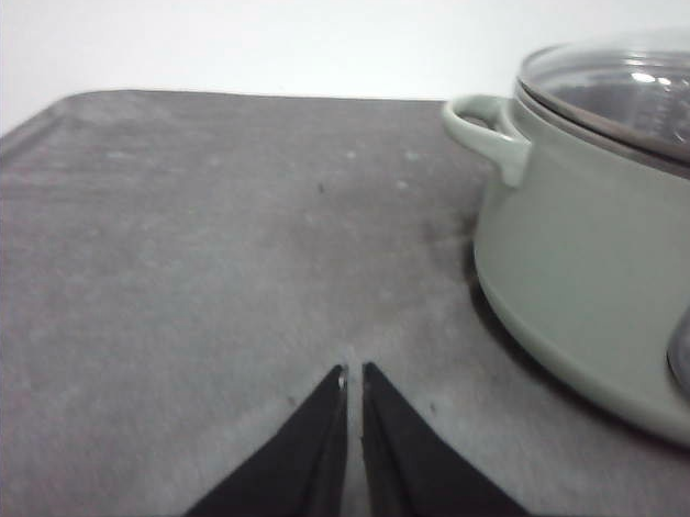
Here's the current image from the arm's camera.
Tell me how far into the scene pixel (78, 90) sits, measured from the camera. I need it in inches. 27.6
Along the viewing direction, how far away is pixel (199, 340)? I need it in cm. 29.9
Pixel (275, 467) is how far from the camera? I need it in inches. 3.2
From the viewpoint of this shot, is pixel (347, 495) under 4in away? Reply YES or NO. NO.
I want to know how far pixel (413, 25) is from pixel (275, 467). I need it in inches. 26.9
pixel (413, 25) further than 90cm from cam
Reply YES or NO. NO.
